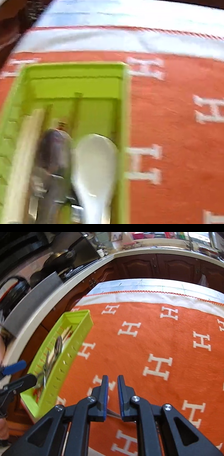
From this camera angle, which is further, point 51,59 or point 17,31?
point 17,31

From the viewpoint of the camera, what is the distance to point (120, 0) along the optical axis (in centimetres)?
52.4

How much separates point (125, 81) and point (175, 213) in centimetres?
13.3

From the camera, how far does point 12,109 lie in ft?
0.822

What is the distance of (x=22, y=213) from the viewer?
21.0 centimetres

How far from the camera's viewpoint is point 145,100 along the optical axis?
12.06 inches

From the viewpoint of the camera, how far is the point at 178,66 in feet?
1.155

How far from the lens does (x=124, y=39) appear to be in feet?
1.311

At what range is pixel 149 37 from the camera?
1.330 feet

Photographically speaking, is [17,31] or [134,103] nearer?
[134,103]

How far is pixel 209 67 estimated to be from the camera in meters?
0.355

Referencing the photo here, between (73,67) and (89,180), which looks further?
(73,67)

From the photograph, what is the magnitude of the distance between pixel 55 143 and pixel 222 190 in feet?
0.526

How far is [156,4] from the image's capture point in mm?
512

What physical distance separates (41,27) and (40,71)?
184mm

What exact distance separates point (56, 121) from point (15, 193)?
0.090 m

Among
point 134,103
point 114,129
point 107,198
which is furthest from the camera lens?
point 134,103

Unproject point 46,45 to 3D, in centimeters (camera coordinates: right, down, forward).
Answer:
(-10.3, -10.6, 39.5)

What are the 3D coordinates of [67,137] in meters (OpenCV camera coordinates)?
(-0.039, 0.022, 0.228)

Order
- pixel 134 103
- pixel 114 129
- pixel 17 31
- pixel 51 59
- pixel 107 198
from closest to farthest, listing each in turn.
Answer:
1. pixel 107 198
2. pixel 114 129
3. pixel 134 103
4. pixel 51 59
5. pixel 17 31

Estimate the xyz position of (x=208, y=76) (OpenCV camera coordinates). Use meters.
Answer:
(0.128, -0.052, 0.341)

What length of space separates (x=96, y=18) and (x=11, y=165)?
0.321 m

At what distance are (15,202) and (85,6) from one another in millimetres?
411
